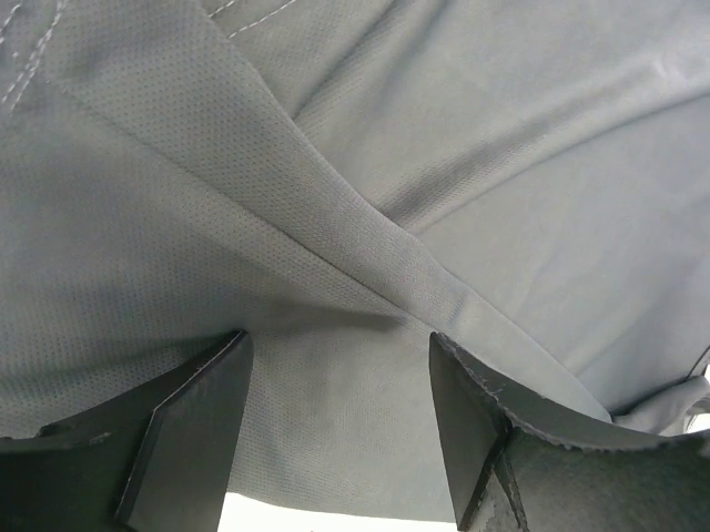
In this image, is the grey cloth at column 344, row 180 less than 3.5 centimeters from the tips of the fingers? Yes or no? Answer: no
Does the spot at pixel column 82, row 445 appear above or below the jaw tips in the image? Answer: below
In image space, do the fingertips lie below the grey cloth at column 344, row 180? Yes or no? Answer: yes
